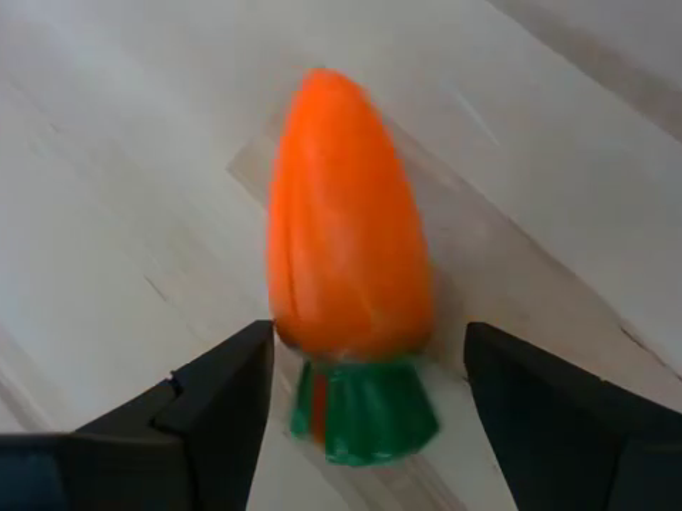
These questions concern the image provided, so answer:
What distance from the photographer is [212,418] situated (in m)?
0.065

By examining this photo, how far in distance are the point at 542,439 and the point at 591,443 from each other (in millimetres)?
13

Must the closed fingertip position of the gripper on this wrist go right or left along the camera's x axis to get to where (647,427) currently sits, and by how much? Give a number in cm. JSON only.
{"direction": "right", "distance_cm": 3.3}

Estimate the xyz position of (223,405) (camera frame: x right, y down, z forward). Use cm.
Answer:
(-1.8, 2.3, 6.9)

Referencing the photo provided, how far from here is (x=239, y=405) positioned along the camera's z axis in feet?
0.253

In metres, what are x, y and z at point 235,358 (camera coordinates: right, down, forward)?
(-0.019, 0.018, 0.082)

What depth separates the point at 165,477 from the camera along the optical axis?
0.168 ft

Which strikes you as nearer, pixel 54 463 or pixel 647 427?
pixel 54 463

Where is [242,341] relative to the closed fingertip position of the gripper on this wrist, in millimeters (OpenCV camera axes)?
(-27, -3, -19)

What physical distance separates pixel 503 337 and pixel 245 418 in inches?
2.11

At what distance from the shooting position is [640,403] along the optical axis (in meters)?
0.067

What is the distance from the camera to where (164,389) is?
0.069m

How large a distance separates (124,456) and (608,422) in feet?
0.196

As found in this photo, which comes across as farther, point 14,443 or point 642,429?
point 642,429

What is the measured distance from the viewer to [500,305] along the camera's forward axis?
0.118 metres

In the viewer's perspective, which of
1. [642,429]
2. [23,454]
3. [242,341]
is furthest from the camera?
[242,341]

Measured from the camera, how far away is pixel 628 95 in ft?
0.391

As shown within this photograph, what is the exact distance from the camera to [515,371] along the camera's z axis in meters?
0.083

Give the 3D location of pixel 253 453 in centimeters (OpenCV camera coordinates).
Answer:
(-1.7, 3.8, 8.7)

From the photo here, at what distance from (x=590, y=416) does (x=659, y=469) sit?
0.039 feet

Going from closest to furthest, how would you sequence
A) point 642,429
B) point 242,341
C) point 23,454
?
point 23,454, point 642,429, point 242,341

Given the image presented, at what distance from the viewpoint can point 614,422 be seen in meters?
0.062

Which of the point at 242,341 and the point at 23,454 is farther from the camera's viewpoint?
the point at 242,341

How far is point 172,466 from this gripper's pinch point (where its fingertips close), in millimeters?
63

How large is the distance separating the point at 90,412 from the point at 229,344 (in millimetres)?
74

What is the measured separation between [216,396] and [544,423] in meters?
0.052
